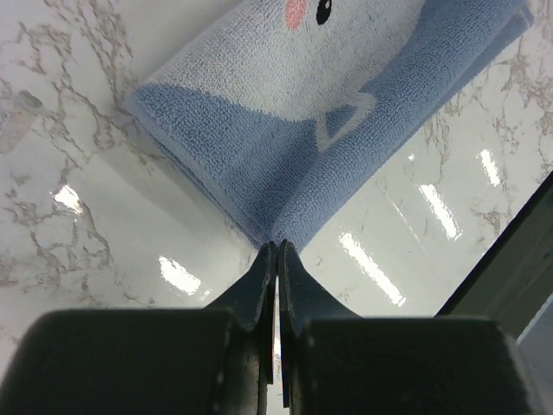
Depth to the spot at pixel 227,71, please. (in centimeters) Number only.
15.5

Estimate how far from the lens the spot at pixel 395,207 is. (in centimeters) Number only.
23.8

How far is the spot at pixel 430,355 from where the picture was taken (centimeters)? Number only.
3.1

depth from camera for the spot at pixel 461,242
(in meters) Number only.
0.280

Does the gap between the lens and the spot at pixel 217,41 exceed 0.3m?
nope

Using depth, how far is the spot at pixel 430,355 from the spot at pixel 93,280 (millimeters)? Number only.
172

